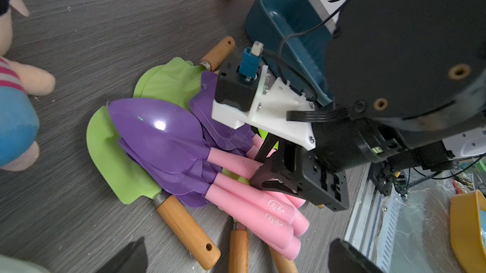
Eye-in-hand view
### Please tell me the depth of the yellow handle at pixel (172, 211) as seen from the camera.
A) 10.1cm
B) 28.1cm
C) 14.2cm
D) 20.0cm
D) 20.0cm

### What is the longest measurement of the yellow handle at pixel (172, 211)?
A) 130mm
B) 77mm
B) 77mm

